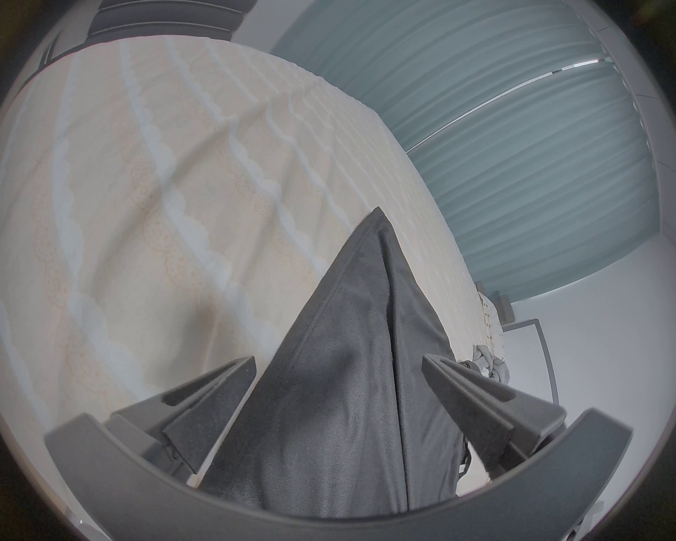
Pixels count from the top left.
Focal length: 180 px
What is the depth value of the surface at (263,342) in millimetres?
The surface at (263,342) sits about 105 mm away.
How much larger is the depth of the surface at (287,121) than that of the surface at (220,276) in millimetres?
The surface at (287,121) sits 101 mm further back.
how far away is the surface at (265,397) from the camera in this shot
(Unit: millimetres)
Estimated at 88 mm.
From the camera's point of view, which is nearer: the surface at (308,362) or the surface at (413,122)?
That would be the surface at (308,362).
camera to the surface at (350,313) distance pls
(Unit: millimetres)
About 155 mm.
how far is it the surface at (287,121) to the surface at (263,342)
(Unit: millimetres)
I get 265 mm.
